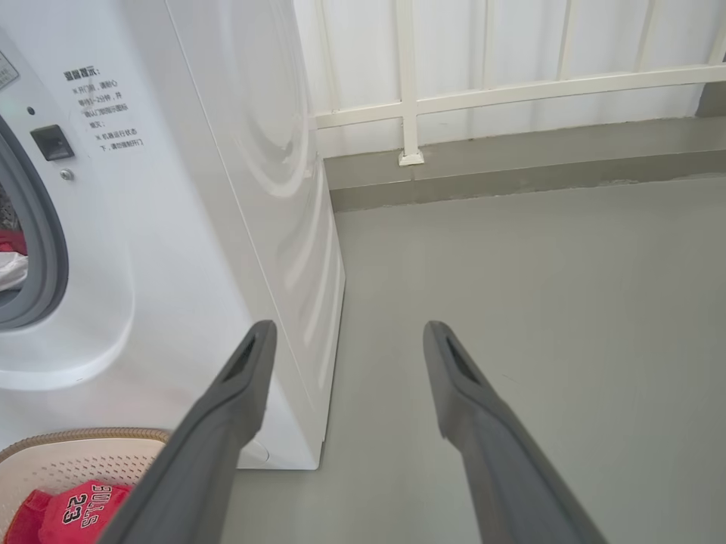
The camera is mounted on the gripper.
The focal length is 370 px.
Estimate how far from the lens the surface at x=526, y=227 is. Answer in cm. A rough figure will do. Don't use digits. ninety centimetres
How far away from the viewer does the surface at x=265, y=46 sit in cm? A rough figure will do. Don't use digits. thirty-nine centimetres
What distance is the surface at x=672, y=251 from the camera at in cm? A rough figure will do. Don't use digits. seventy-seven centimetres
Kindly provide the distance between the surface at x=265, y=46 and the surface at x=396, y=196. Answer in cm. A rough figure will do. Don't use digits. sixty-eight centimetres
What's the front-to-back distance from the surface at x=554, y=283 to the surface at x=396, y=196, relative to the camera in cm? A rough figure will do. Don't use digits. thirty centimetres
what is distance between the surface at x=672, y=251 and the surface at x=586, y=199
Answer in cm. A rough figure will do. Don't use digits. twenty-five centimetres
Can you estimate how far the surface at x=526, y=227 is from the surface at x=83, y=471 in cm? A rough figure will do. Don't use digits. ninety-six centimetres
